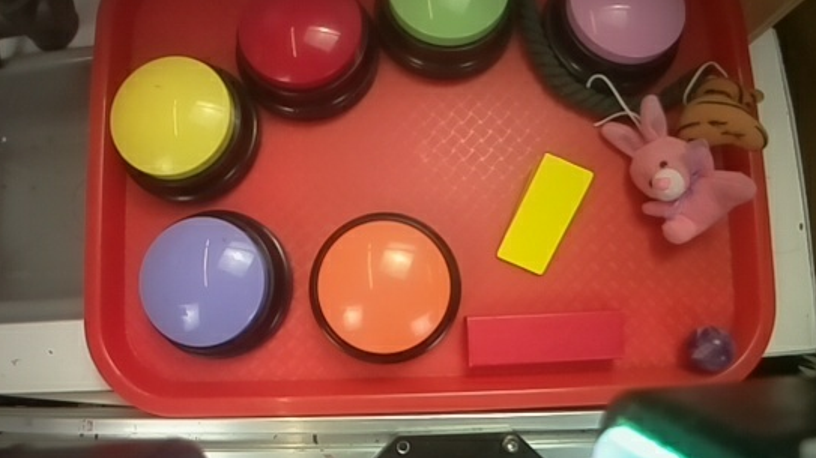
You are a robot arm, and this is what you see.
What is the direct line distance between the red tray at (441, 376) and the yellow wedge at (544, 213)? 11.1 centimetres.
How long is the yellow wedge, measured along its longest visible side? 6.5 centimetres.
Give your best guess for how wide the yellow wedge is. 3.1 centimetres.
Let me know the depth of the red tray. 29.1 centimetres.
